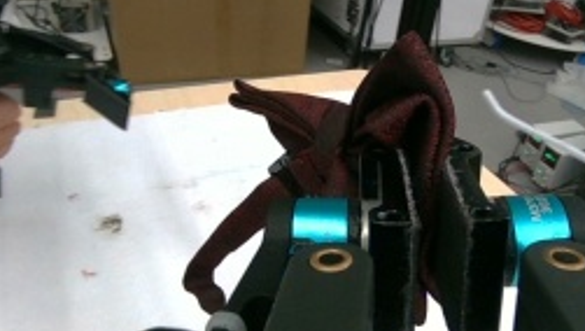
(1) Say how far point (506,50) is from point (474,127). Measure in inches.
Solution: ~41.7 in
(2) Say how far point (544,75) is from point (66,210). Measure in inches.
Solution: ~106.6 in
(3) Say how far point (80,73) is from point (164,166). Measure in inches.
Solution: ~6.7 in
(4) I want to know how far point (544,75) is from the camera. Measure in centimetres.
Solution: ~260.5 cm
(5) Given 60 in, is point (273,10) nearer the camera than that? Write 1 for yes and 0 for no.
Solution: 0
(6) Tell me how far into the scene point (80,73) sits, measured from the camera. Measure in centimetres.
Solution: ~36.7 cm
